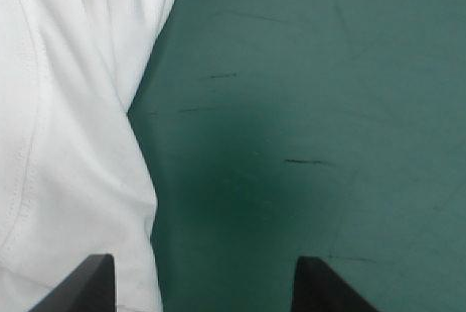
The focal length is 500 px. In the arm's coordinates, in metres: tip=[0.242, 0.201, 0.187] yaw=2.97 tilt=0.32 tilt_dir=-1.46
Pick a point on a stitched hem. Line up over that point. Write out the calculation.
Stitched hem: at (29, 143)
Spot straight below the gripper: (220, 217)
Offset right in the image ≈ -0.080 m
Offset up in the image ≈ 0.032 m
Image right, in the arm's axes = (cos(yaw), sin(yaw)) = (cos(2.97), sin(2.97)) = (-0.985, 0.171)
Image up, in the arm's axes = (-sin(yaw), cos(yaw)) = (-0.171, -0.985)
Move = offset right · image right + offset up · image up = -0.080 · (-0.985, 0.171) + 0.032 · (-0.171, -0.985) = (0.073, -0.045) m
New position = tip + move = (0.242, 0.201) + (0.073, -0.045) = (0.315, 0.156) m
Length of the move = √(0.073² + (-0.045)²) = 0.086 m
Lined up before the move (within 0.02 m)? 0.086 ≥ 0.02, so no
